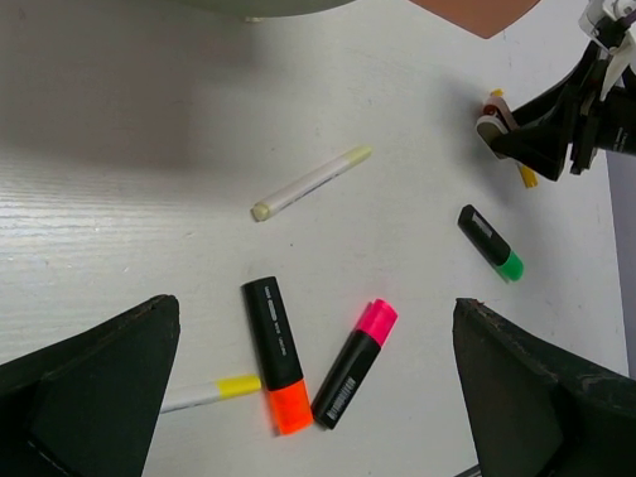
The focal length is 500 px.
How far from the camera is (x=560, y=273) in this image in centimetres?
61.7

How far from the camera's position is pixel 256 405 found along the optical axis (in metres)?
0.329

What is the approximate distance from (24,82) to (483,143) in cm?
43.0

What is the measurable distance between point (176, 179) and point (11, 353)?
13.0 centimetres

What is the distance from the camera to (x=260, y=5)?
0.955 feet

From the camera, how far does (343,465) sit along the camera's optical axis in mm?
370

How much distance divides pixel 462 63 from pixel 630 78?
163 millimetres

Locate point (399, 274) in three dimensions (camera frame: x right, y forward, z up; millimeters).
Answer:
(71, 429, -31)

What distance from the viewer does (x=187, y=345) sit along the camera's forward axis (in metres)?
0.304

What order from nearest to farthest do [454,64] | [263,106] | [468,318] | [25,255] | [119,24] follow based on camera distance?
[468,318] → [25,255] → [119,24] → [263,106] → [454,64]

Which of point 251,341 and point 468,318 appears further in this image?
point 251,341

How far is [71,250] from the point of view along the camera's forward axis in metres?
0.269

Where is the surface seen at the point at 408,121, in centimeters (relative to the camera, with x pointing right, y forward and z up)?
(8.3, 45.7, 10.7)

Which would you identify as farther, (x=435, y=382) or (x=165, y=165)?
(x=435, y=382)

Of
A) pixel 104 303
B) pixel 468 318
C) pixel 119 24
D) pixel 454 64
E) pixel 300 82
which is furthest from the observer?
pixel 454 64

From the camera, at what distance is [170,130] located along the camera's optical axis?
0.312 metres

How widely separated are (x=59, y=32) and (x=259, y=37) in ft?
0.442

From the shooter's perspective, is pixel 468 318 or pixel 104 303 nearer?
pixel 468 318

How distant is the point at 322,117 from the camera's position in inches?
15.44

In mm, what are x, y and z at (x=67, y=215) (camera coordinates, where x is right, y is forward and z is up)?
(-135, 270, 13)

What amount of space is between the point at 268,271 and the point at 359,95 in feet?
0.579

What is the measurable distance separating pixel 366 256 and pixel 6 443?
1.130 ft

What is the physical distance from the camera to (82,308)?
0.884 ft
